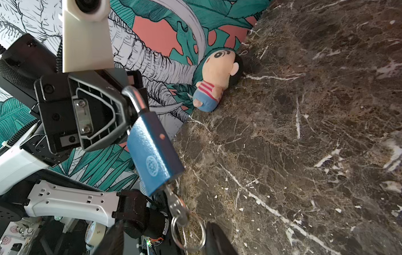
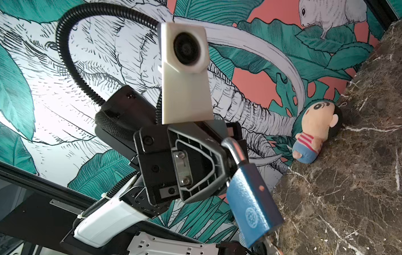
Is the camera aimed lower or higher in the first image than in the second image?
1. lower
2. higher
1
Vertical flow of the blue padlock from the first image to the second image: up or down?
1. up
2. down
2
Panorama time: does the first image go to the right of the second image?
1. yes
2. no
1
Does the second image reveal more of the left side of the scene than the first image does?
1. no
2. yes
2
